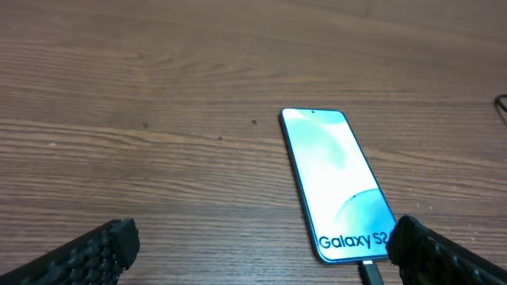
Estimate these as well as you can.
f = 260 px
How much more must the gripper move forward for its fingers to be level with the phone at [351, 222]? 3.3 in.
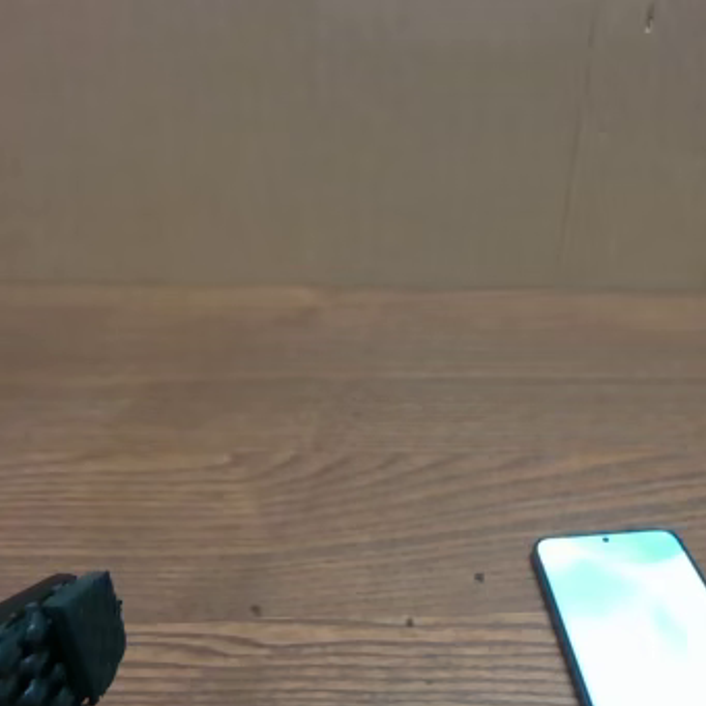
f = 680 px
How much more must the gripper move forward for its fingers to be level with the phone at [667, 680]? 4.6 in.
